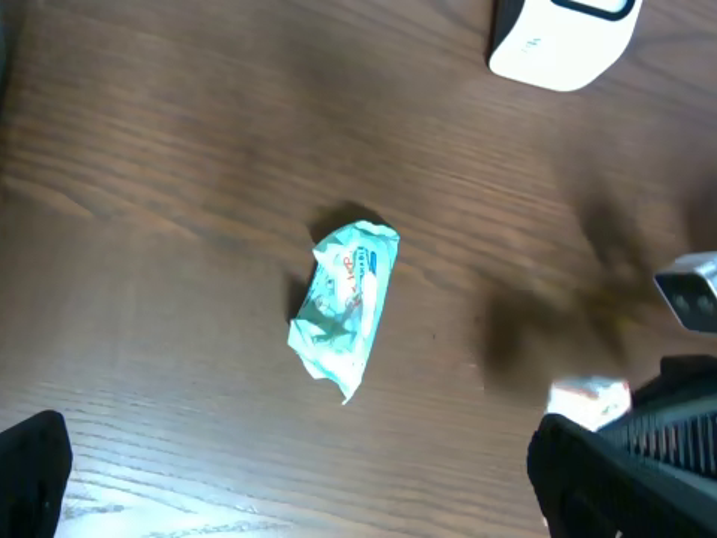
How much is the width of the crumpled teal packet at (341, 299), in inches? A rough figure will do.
2 in.
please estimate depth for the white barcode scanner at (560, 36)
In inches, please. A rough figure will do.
14 in.
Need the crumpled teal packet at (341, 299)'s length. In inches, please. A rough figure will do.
4 in.
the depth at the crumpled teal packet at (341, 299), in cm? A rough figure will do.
33 cm.
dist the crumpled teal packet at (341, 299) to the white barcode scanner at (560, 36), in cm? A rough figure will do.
26 cm.
